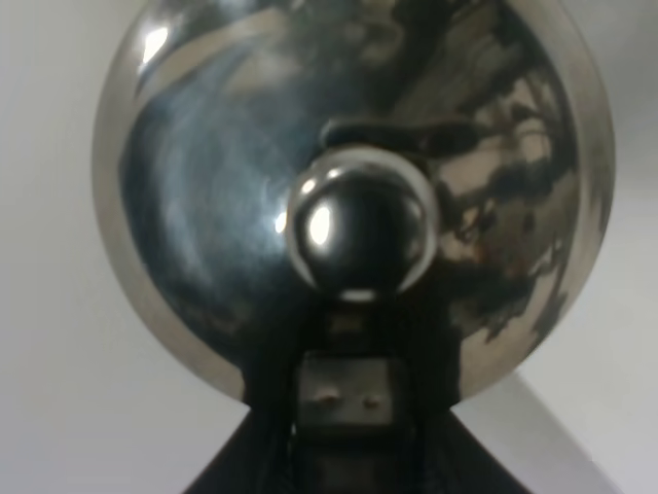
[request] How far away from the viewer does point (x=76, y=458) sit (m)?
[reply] 0.293 m
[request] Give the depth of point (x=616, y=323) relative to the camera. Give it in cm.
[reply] 27.5 cm
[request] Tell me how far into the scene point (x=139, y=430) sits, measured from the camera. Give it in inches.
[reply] 11.7 in
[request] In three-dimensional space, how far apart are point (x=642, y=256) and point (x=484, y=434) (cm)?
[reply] 13.2 cm
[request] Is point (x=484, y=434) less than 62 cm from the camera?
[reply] yes
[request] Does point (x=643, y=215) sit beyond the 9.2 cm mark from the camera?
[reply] yes
